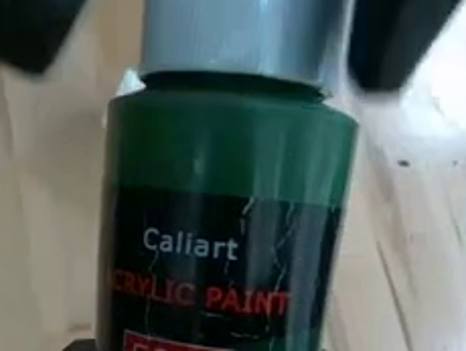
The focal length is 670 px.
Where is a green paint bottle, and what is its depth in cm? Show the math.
Location: (231, 147)
Edges: (100, 255), (328, 274)
Size in pixels = √((328 − 100)² + (274 − 255)²) = 229 px
True size ≈ 2.8 cm
Distance from the camera = focal length × true size / size in pixels = 670 × 2.8 / 229 = 8.2 cm
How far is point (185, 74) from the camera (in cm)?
8.0
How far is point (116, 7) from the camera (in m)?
0.325
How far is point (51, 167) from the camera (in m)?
0.286
